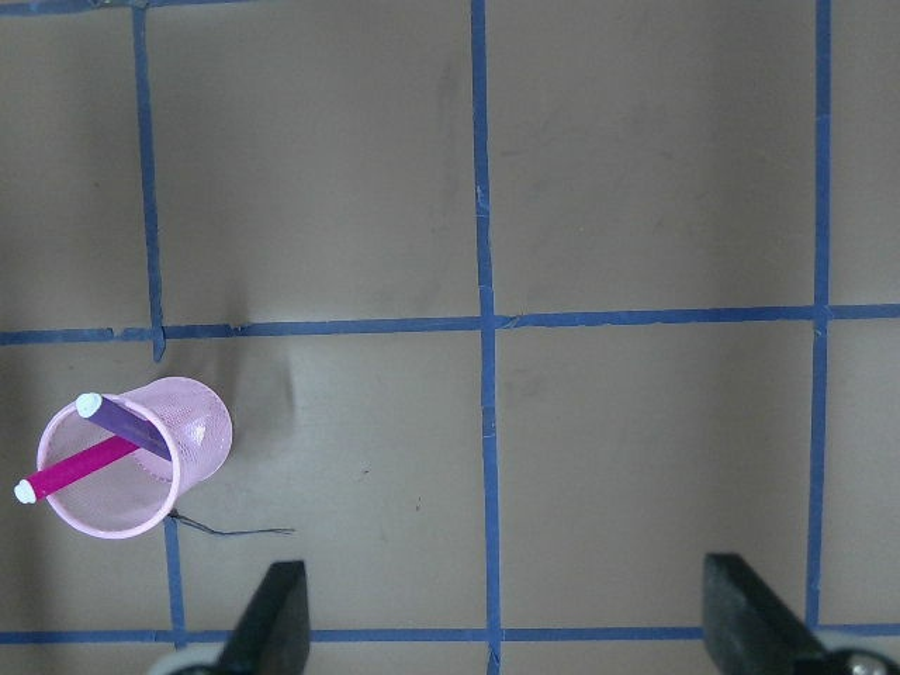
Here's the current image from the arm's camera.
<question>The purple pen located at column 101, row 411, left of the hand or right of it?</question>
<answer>Looks like left.</answer>
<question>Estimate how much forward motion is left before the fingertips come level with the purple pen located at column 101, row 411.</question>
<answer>22.1 centimeters more.</answer>
